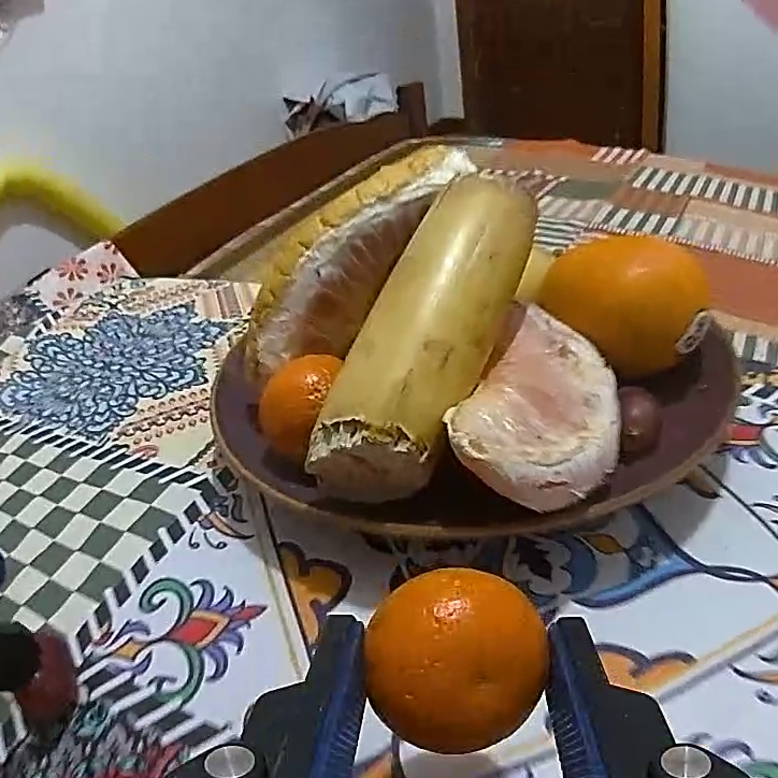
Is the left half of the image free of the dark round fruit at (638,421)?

Yes.

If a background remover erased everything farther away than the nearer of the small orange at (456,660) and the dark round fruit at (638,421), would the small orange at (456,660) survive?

Yes.

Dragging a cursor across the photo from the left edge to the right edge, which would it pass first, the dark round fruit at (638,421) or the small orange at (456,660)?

The small orange.

